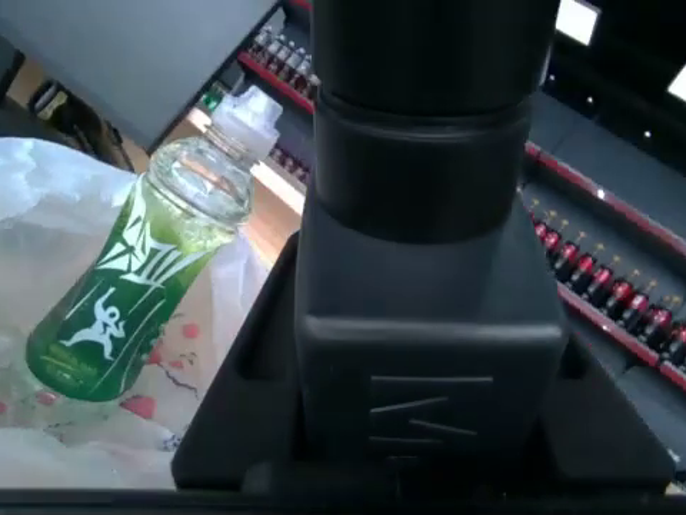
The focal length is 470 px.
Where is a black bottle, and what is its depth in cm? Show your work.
Pixel: (580, 278)
Endpoints: (573, 289), (592, 257)
Size in the image = √((592 − 573)² + (289 − 257)²) = 37 px
Actual size ≈ 14.3 cm
Distance from the camera = focal length × actual size / size in the image = 470 × 14.3 / 37 = 181.6 cm
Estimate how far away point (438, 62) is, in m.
0.058
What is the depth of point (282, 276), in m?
0.101
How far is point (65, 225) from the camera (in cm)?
29.4
